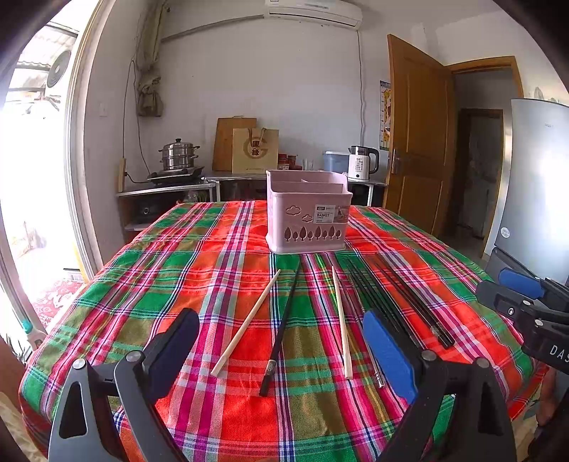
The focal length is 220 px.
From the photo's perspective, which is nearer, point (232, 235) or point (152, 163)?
point (232, 235)

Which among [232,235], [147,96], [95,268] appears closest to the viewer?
[232,235]

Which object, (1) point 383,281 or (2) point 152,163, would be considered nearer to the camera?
(1) point 383,281

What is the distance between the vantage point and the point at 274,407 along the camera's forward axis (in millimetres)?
141

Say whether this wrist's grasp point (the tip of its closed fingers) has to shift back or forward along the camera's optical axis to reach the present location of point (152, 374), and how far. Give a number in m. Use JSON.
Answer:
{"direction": "back", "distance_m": 0.073}

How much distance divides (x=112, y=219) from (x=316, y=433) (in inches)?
60.92

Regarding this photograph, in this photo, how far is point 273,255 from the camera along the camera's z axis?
371 millimetres

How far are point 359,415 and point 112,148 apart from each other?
5.355 feet

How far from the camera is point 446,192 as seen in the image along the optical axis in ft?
4.904

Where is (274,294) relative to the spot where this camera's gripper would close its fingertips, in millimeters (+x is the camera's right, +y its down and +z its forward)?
(-10, 25, 150)

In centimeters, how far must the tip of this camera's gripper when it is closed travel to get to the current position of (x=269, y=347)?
9.5

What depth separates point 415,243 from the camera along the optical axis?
0.443 metres

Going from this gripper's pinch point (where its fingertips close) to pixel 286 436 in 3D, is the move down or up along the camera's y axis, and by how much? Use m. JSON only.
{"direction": "down", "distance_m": 0.102}

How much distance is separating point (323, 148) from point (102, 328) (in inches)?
70.16

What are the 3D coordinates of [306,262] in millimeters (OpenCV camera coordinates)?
(40, 23, 358)

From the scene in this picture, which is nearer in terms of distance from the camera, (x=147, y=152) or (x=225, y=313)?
(x=225, y=313)

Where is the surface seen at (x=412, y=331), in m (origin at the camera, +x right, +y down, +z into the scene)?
(0.155, 0.098, 0.213)

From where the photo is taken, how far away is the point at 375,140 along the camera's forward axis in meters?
1.616

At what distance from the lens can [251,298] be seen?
27.0 centimetres

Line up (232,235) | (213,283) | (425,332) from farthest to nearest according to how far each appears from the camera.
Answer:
(232,235) > (213,283) > (425,332)

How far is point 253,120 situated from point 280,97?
298 millimetres

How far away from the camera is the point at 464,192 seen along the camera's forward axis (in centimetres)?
238.8

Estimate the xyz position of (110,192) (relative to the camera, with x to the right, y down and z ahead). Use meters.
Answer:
(-1.106, -0.364, 1.049)

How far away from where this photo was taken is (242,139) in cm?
128.7

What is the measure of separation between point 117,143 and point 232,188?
92.3 centimetres

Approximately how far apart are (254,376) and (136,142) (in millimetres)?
1767

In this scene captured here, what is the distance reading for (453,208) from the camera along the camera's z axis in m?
2.421
